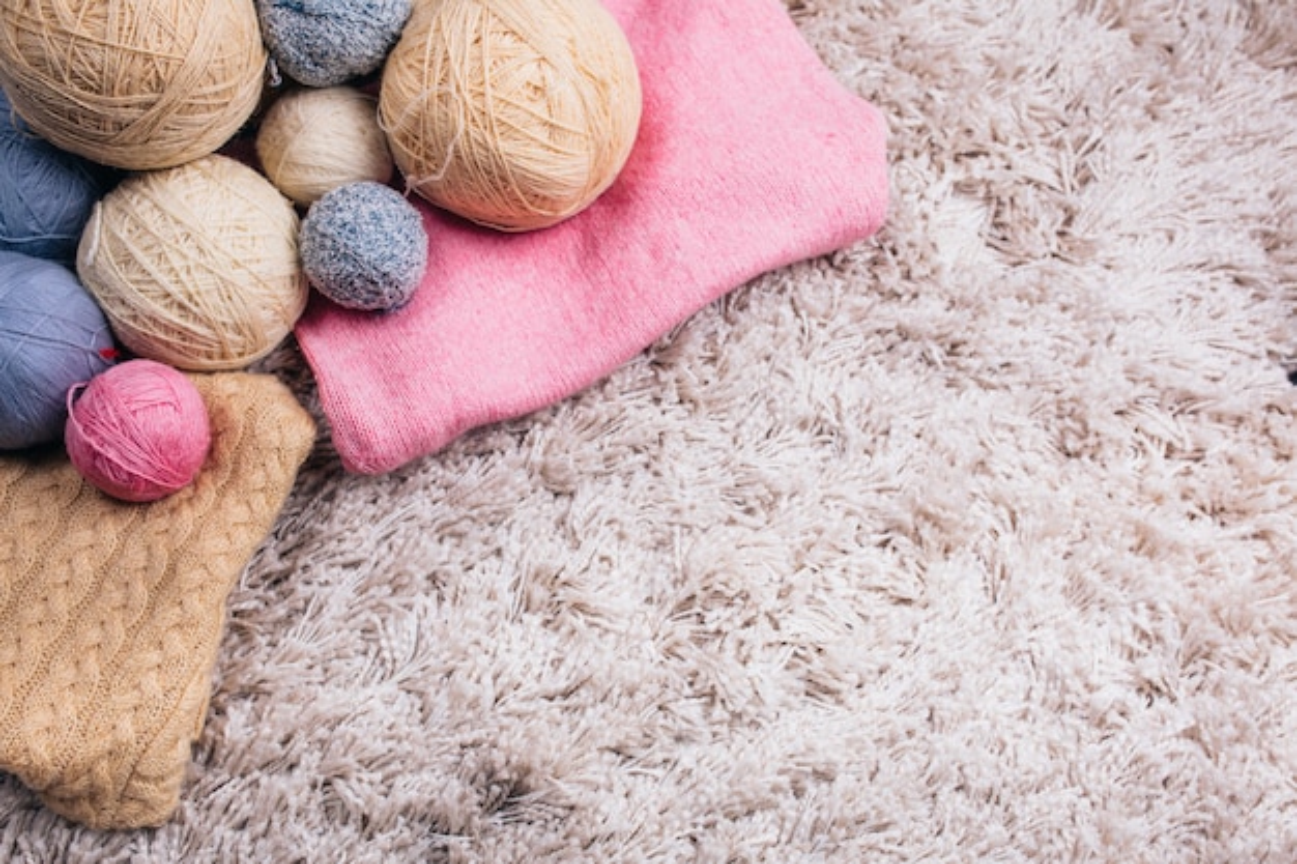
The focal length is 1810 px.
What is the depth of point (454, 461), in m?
0.788
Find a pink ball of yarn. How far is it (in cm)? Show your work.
Position in the image: (137, 432)
Edge pixels: (69, 419), (210, 442)
Span in the image = √((210 − 69)² + (442 − 419)²) = 143 px
Physical span ≈ 5.7 cm
Depth = focal length × physical span / span in the image = 1810 × 5.7 / 143 = 72.1 cm
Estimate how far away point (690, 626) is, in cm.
77.3
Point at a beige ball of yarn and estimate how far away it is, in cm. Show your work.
Position in the image: (195, 264)
Edge pixels: (85, 228), (305, 301)
Span in the image = √((305 − 85)² + (301 − 228)²) = 232 px
Physical span ≈ 9.4 cm
Depth = focal length × physical span / span in the image = 1810 × 9.4 / 232 = 73.3 cm
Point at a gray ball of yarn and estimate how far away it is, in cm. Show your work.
Position in the image: (363, 247)
Edge pixels: (324, 195), (407, 301)
Span in the image = √((407 − 324)² + (301 − 195)²) = 135 px
Physical span ≈ 5.4 cm
Depth = focal length × physical span / span in the image = 1810 × 5.4 / 135 = 72.4 cm
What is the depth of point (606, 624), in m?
0.771
